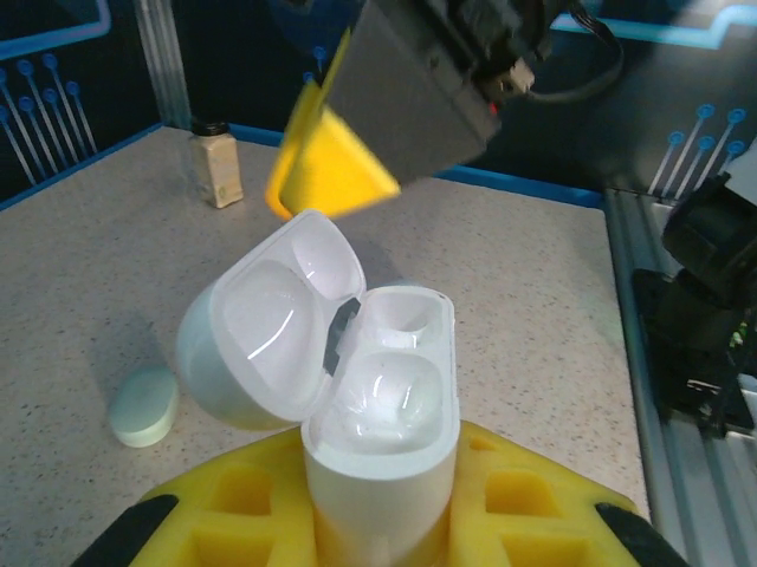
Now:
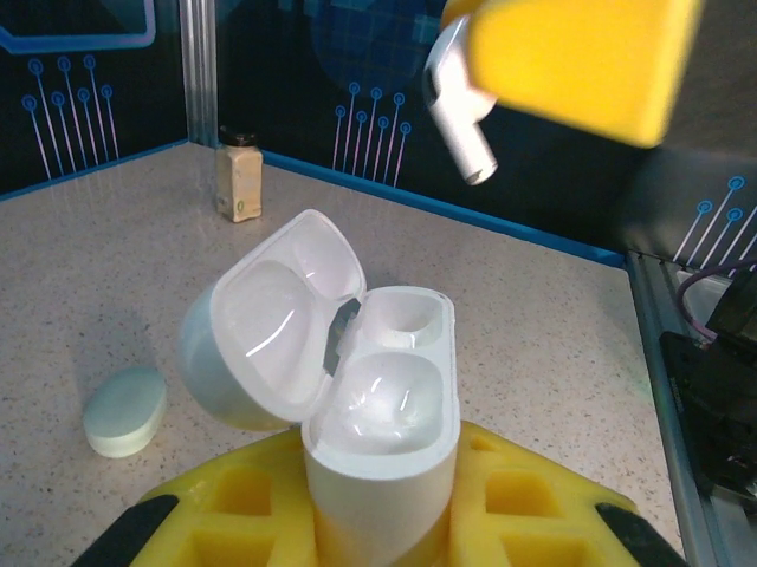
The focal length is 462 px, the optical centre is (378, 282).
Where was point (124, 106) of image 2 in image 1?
[93, 100]
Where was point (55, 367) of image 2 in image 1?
[75, 373]
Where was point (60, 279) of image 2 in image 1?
[64, 288]
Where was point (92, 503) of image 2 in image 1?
[129, 488]
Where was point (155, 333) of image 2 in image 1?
[159, 329]
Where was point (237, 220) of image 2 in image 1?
[220, 206]
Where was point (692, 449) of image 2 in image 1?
[655, 379]
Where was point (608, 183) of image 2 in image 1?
[580, 124]
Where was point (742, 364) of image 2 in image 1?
[697, 299]
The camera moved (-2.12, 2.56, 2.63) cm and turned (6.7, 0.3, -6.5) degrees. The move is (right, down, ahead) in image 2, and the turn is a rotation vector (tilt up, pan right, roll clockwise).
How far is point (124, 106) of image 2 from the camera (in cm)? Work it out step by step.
Match in image 1: (93, 100)
Lens distortion: small
Corrected for the turn = (93, 100) rotated by (-6.7, -0.3, 6.5) degrees = (120, 130)
Shift in y = 130 − 106 = 24 px
Pixels from centre = 130 − 282 = -152 px
Depth = (focal length × move down − pixels from centre × move ahead) / shift = (462 × 2.56 − (-152) × 2.63) / 24 = (1182.72 − (-399.76)) / 24 = 1582.48 / 24 = 65.9 cm
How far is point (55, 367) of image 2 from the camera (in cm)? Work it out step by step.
Match in image 1: (75, 373)
Lens distortion: small
Corrected for the turn = (75, 373) rotated by (-6.7, -0.3, 6.5) degrees = (52, 394)
Shift in y = 394 − 367 = 27 px
Pixels from centre = 394 − 282 = 112 px
Depth = (focal length × move down − pixels from centre × move ahead) / shift = (462 × 2.56 − 112 × 2.63) / 27 = (1182.72 − 294.56) / 27 = 888.16 / 27 = 32.9 cm
